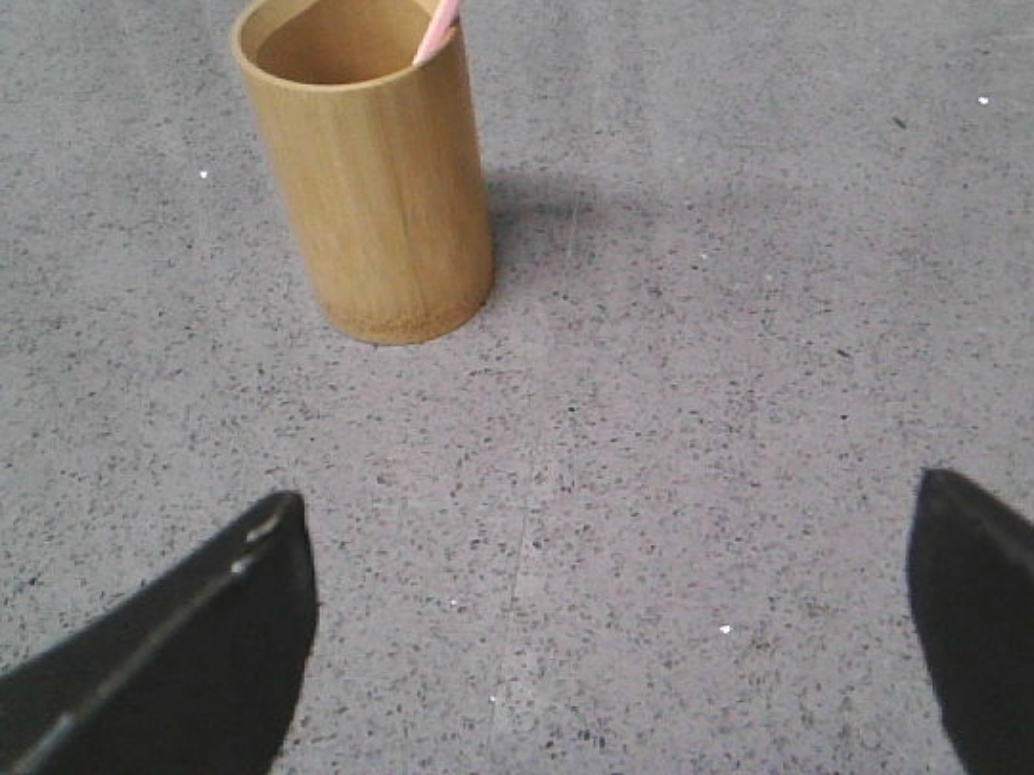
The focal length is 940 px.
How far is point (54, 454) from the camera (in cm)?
35.7
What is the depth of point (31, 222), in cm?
44.7
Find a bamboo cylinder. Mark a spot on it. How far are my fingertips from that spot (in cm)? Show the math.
Where the fingertips would meet: at (628, 552), depth ≈ 11.7 cm
Bamboo cylinder: at (370, 138), depth ≈ 31.5 cm
Forward = object depth - fingertip depth = 31.5 - 11.7 = 19.8 cm
Right of the fingertips ≈ -8.1 cm
Down from the fingertips ≈ -8.4 cm
Straight-line distance = √(forward² + right² + down²) = √(19.8² + (-8.1)² + (-8.4)²) = 23.0 cm
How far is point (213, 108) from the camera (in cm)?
51.1
